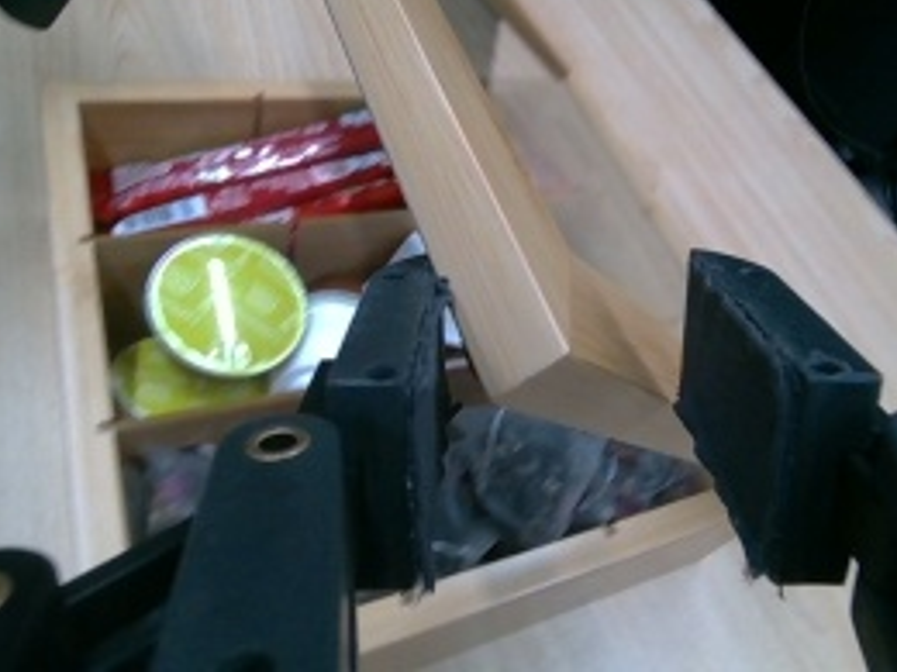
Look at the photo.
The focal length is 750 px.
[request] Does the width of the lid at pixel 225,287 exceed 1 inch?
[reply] Yes.
